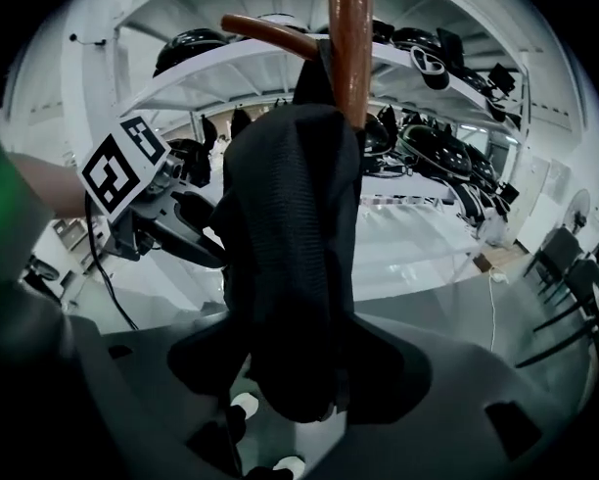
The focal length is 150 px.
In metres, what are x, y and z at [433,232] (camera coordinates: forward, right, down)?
(0.840, 0.942, -0.054)

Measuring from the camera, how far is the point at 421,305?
0.83 metres

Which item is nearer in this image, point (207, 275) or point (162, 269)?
point (162, 269)

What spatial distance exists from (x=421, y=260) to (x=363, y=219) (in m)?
0.46

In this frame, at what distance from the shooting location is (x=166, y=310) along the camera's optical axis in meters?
0.80

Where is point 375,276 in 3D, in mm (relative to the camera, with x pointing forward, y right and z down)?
(784, 435, 210)

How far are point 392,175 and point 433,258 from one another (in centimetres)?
61.1

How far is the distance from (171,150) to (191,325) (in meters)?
0.56

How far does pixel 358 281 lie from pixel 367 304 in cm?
24.6

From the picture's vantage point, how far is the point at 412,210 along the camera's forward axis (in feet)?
3.57

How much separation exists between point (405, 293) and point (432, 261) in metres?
0.34

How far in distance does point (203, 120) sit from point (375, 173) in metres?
1.13

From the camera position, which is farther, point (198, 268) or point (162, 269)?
point (198, 268)

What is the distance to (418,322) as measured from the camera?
0.75m

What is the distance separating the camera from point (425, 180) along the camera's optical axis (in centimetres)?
49.8

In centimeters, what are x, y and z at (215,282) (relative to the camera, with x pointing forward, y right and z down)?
(79.5, -49.9, 25.4)

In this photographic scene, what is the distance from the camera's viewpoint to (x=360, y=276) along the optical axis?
0.78 metres

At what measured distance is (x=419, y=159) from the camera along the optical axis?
55.4 centimetres

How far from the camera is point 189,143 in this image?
38.6cm

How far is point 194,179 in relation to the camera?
0.46 meters

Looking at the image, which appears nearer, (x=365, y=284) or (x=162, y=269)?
(x=162, y=269)
